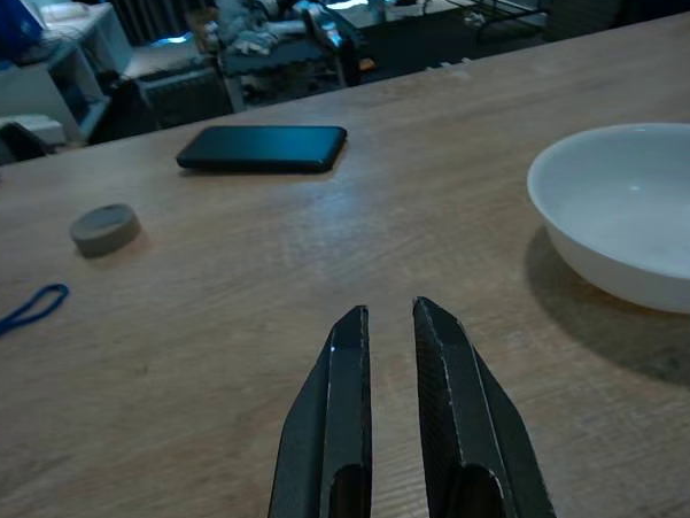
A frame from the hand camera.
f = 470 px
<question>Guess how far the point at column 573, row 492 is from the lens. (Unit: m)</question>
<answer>Depth: 0.183 metres.</answer>
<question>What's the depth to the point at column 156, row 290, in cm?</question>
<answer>I'd say 34.0 centimetres.</answer>
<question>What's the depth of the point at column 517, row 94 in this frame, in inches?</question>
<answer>It's roughly 20.5 inches from the lens.</answer>
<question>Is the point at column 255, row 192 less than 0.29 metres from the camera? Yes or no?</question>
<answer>no</answer>
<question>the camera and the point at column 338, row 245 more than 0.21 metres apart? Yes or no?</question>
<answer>yes</answer>
